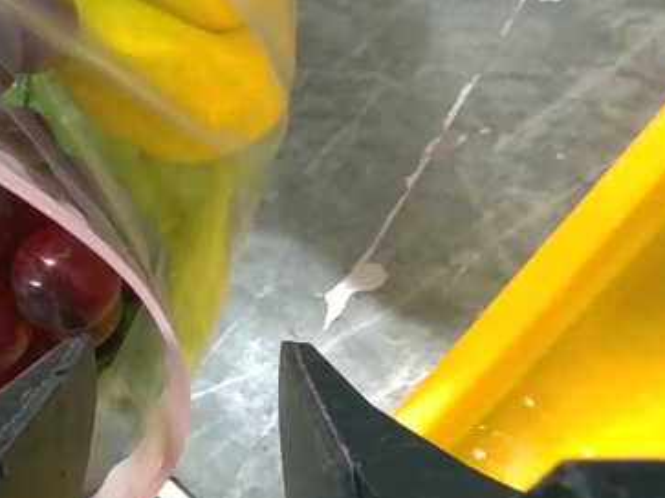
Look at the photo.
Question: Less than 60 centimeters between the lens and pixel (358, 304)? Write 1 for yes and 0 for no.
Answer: 1

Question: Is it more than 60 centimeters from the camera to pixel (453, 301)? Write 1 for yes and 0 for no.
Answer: 0

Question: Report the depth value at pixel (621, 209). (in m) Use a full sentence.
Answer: Pixel (621, 209) appears at a camera distance of 0.233 meters.

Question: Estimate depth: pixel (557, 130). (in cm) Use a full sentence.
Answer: Seen from the camera, pixel (557, 130) lies at a depth of 30.2 centimeters.

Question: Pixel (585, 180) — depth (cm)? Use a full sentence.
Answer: Pixel (585, 180) appears at a camera distance of 29.8 centimeters.

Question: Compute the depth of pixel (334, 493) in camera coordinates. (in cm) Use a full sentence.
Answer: The distance from the camera to pixel (334, 493) is 7.6 centimeters.

